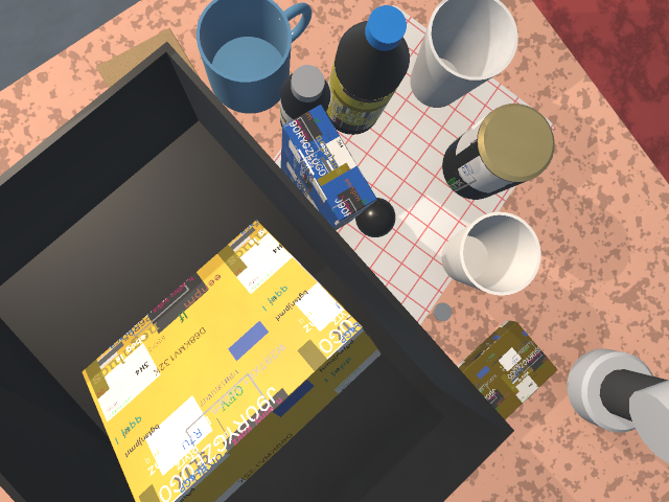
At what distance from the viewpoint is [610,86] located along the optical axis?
1444 mm

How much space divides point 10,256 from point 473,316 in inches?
18.79

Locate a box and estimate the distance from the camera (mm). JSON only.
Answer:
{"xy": [225, 372], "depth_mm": 427}

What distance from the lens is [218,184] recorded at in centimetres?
55.2

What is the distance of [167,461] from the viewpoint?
402 mm

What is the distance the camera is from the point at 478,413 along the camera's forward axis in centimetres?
45.0

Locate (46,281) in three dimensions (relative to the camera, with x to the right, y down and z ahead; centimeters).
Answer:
(-30.0, 3.2, 52.5)

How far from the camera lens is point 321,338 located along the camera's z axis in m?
0.41

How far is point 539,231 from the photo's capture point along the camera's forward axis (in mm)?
593

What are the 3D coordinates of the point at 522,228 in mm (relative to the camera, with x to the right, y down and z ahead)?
(181, -22, 503)

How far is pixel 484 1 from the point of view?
1.606ft

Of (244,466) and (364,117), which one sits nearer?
(244,466)

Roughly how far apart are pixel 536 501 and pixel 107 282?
0.52 metres

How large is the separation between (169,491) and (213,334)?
12.8 cm

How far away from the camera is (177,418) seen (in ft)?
1.38

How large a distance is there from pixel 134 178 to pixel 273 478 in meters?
0.35

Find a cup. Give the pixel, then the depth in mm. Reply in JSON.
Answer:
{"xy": [463, 48], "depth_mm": 558}

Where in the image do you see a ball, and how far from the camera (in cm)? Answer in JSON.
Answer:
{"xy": [376, 219], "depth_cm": 52.9}

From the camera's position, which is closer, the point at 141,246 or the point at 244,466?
the point at 244,466

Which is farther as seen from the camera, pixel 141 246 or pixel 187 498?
pixel 141 246
